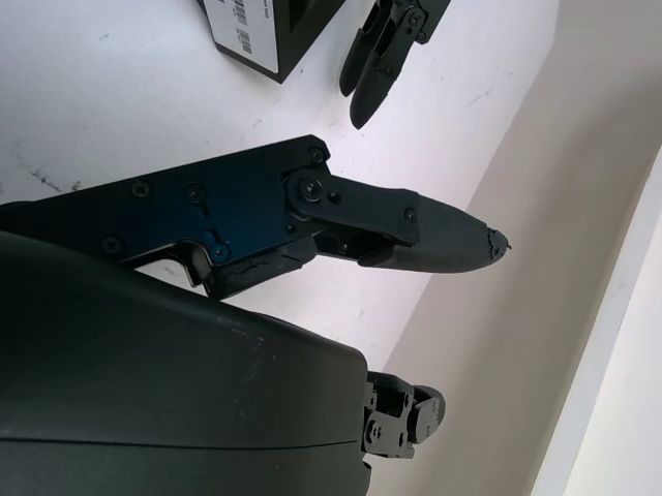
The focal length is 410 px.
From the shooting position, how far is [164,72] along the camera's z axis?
0.191 meters

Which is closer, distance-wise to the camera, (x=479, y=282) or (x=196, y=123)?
(x=196, y=123)

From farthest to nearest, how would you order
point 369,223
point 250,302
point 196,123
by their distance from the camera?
point 250,302, point 196,123, point 369,223

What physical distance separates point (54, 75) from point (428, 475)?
781 mm

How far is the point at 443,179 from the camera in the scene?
0.581m

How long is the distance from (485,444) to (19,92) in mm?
785

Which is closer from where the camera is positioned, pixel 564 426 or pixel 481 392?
pixel 564 426

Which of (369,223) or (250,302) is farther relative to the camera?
(250,302)

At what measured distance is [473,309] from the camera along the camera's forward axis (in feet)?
2.507

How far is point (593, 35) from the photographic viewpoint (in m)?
0.817

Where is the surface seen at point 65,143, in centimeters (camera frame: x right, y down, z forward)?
(-11.4, -4.4, 16.7)

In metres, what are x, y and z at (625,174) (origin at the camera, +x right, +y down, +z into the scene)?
(0.569, -0.149, 0.802)

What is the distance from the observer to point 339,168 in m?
0.345

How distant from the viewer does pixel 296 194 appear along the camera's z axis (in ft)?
0.280

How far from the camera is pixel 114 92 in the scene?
0.576ft

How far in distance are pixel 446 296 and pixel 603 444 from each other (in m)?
0.323

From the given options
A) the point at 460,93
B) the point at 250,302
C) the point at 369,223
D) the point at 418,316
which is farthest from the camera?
the point at 418,316

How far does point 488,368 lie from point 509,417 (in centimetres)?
8.9

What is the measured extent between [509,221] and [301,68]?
0.661 m

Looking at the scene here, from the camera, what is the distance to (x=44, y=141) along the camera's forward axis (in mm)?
161

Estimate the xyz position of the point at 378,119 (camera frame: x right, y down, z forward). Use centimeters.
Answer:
(3.5, -11.8, 36.9)

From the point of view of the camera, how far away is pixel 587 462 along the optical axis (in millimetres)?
601

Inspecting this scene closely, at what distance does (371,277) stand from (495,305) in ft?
1.305
